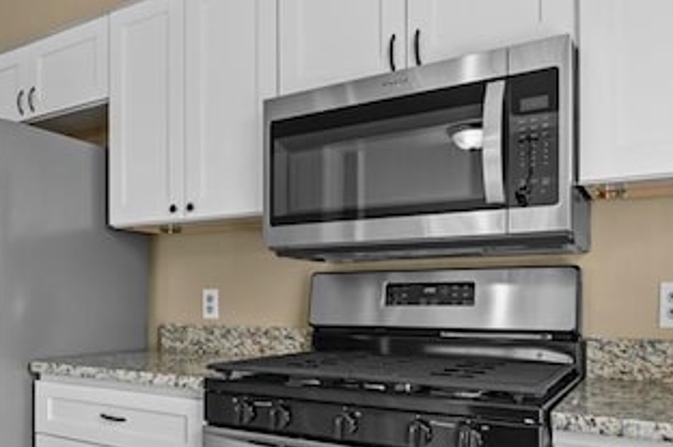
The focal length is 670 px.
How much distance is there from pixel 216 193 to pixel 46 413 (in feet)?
3.02

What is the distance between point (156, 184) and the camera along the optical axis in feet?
7.49

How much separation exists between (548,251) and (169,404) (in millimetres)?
1120

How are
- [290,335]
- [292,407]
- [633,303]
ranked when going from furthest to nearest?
1. [290,335]
2. [633,303]
3. [292,407]

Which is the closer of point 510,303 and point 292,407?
point 292,407

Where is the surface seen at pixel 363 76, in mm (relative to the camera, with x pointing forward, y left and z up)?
(1978, -62, 405)

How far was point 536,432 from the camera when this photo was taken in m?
1.34

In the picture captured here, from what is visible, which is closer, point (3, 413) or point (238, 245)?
point (3, 413)

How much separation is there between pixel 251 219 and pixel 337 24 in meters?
0.64

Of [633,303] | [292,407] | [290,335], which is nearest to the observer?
[292,407]

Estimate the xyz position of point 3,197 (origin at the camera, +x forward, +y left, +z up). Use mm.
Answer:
(2047, 1078, 88)

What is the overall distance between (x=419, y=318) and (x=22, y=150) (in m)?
1.39

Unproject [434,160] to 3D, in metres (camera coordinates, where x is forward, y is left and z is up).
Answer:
(1.82, -0.24, 0.15)

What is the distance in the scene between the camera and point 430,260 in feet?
7.01

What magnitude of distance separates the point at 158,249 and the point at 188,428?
40.7 inches

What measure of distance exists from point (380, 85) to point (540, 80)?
392 millimetres

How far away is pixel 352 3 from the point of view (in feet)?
6.60

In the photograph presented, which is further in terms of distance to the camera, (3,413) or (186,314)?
(186,314)

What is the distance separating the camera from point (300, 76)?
206 cm

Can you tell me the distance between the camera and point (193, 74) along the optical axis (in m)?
2.24

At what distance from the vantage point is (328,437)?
1.52 meters

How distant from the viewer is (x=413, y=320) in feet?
6.72

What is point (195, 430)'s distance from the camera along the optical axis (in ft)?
5.80
